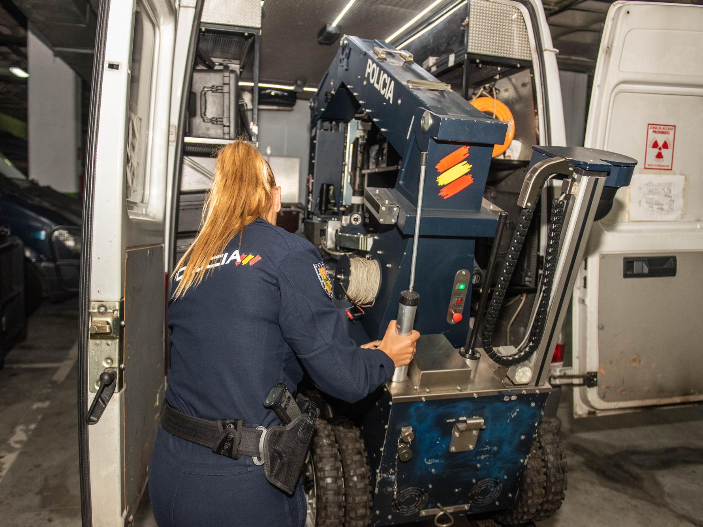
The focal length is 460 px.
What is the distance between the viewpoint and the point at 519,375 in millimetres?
1984

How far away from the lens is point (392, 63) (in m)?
2.52

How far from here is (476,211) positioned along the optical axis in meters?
2.10

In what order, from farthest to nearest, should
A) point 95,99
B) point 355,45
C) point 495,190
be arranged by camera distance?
point 495,190
point 355,45
point 95,99

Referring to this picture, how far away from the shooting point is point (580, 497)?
3.21m

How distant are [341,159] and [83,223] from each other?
10.7 feet

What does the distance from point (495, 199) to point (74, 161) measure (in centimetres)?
835

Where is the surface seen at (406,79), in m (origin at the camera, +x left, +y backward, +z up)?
(-0.27, -2.25, 0.90)

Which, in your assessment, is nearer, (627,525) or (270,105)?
(627,525)

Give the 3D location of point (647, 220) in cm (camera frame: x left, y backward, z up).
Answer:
(-197, -305, 29)

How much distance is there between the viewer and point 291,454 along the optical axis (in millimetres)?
1552

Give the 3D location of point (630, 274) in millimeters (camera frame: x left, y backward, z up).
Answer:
(-1791, -2949, -71)

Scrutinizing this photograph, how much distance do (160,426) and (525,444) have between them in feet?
5.24

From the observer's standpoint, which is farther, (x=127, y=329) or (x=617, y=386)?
(x=617, y=386)

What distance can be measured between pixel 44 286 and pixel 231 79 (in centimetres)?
503

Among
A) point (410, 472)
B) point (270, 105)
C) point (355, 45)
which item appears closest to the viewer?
point (410, 472)

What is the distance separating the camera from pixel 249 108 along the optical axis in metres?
6.13

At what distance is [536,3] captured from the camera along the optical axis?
297cm

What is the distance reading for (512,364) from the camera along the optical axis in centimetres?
202

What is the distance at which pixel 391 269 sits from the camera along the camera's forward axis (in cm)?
217

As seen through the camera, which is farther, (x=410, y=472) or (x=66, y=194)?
(x=66, y=194)

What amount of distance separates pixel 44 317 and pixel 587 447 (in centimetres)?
711

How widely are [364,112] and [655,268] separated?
238 cm
